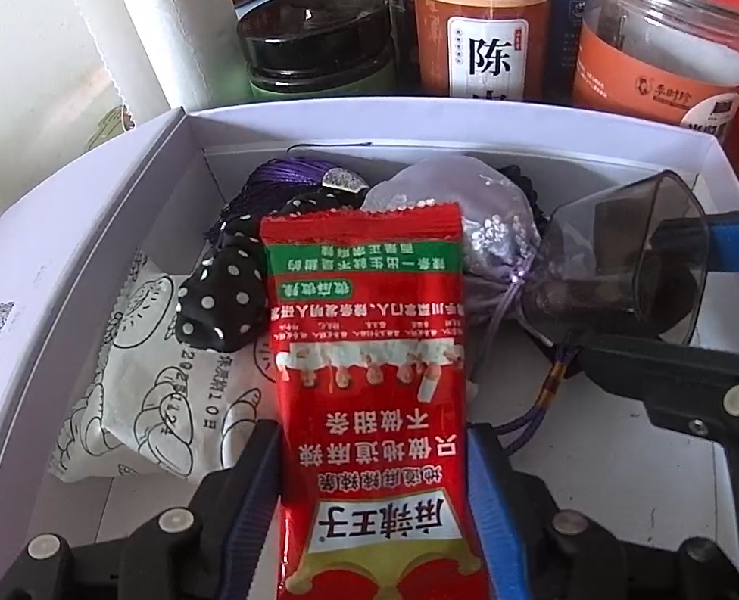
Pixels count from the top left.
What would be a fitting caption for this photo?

A gripper reaches for a red snack packet in a white box of small items.

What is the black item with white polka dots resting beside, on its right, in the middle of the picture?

A red snack packet

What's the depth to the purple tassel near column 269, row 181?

~18.7 cm

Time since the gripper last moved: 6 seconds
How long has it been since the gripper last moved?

It has been 6 seconds since the gripper last moved.

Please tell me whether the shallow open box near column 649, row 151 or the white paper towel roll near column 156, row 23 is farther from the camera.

The white paper towel roll

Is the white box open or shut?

The white box is open, with its contents in view.

